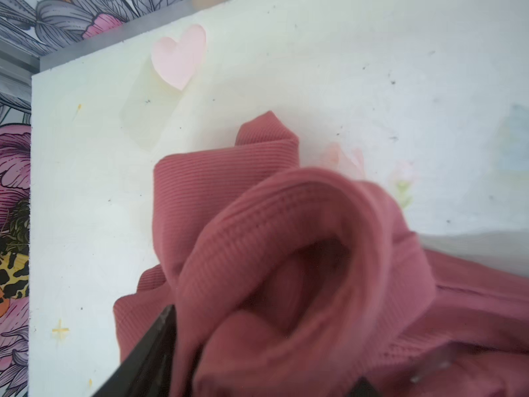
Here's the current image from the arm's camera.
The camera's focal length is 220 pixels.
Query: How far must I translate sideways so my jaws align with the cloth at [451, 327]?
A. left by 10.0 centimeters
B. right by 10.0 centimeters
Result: B
